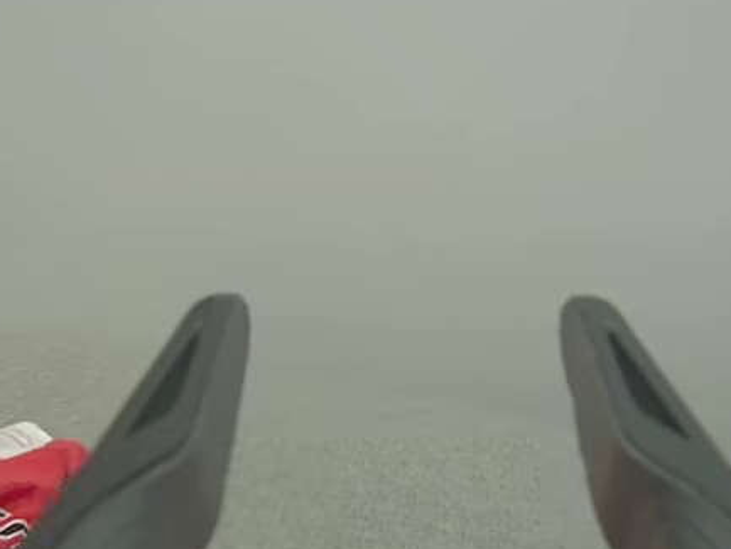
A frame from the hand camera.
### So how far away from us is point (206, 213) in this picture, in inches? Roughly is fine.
~29 in.

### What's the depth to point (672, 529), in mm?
~72 mm.

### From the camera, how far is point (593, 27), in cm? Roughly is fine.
~60 cm.

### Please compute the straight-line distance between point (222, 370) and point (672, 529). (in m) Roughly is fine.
~0.05 m.

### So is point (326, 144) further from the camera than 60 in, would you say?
No.

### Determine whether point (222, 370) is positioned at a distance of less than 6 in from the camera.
Yes.

